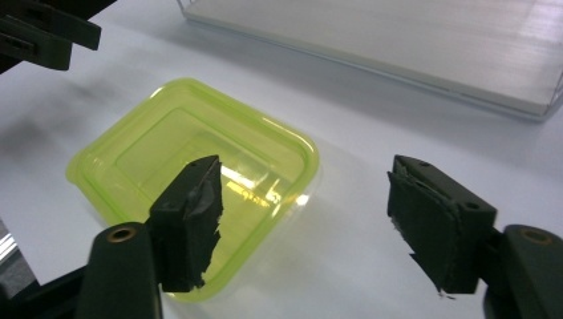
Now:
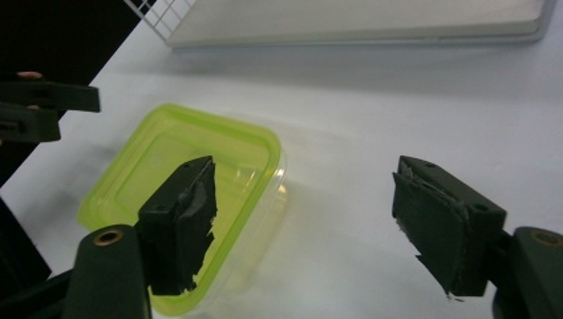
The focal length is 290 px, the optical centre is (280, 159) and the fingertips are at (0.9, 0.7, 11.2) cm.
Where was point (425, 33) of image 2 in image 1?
[451, 87]
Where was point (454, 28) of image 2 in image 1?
[478, 91]
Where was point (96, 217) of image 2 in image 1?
[89, 175]
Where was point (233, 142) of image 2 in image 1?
[263, 141]
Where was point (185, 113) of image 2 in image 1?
[211, 94]
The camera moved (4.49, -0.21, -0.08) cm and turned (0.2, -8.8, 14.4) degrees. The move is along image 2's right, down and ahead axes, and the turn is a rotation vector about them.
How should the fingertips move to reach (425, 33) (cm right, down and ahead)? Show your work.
In image 1: (451, 87)
Lens distortion: small
Corrected for the turn = (451, 87) rotated by (-0.2, 8.8, -14.4) degrees = (490, 30)
Shift in x = 490 − 425 = 65 px
Pixels from centre = 490 − 280 = 210 px
Depth = (focal length × move right − pixels from centre × move ahead) / shift = (290 × 4.49 − 210 × (-0.08)) / 65 = (1302.1 − (-16.8)) / 65 = 1318.9 / 65 = 20.3 cm
Right of the camera = (x − centre x) × depth / focal length = (425 − 280) × 20.3 / 290 = 10.2 cm
Down from the camera = (y − centre y) × depth / focal length = (33 − 159) × 20.3 / 290 = -8.8 cm
From the fingertips = (right, down, depth) − fingertips = (10.2, -8.8, 20.3) − (0.9, 0.7, 11.2) = (9.3, -9.5, 9.1) cm
Would closing now pinch that exact spot? no
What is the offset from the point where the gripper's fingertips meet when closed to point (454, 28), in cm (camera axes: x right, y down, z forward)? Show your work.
In image 1: (478, 91)
Lens distortion: small
Corrected for the turn = (478, 91) rotated by (-0.2, 8.8, -14.4) degrees = (523, 25)
Shift in x = 523 − 454 = 69 px
Pixels from centre = 523 − 280 = 243 px
Depth = (focal length × move right − pixels from centre × move ahead) / shift = (290 × 4.49 − 243 × (-0.08)) / 69 = (1302.1 − (-19.44)) / 69 = 1321.54 / 69 = 19.2 cm
Right of the camera ≈ 11.7 cm
Down from the camera ≈ -8.7 cm
From the fingertips = (right, down, depth) − fingertips = (11.7, -8.7, 19.2) − (0.9, 0.7, 11.2) = (10.8, -9.4, 8.0) cm
Would closing now pinch that exact spot? no
